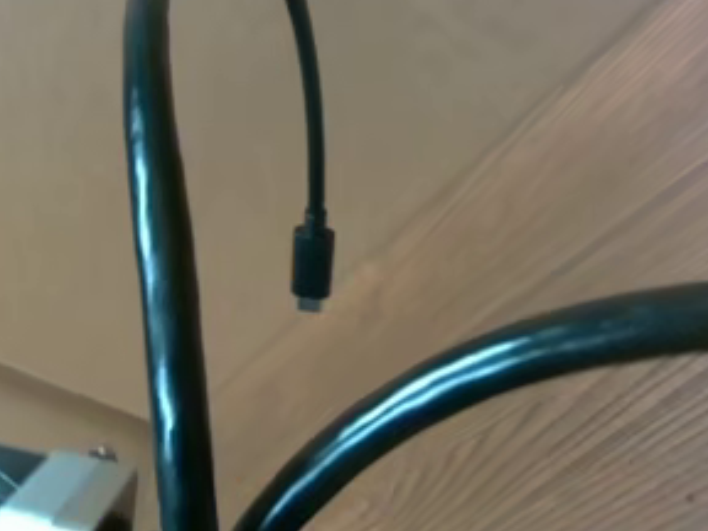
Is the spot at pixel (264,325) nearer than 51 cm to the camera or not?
No
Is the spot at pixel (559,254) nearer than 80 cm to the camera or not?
Yes
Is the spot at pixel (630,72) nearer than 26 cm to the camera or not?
No
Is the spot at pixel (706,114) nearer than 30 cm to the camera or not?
No
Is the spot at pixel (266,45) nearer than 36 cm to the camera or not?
No
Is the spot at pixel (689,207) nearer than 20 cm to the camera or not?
No
